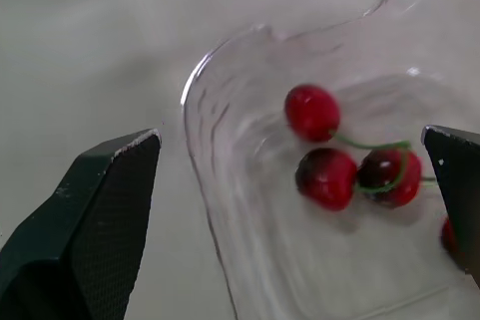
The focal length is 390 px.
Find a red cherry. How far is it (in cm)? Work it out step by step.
Pixel: (311, 109)
Opposite edges: (312, 85), (312, 141)
Size in the image = 141 - 85 = 56 px
True size ≈ 3.0 cm
Distance = focal length · true size / size in the image = 390 · 3.0 / 56 = 20.9 cm
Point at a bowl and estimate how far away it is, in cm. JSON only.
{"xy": [351, 278], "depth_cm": 19.4}
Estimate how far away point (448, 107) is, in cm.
22.1
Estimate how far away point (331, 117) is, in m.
0.207
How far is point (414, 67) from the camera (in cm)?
23.1
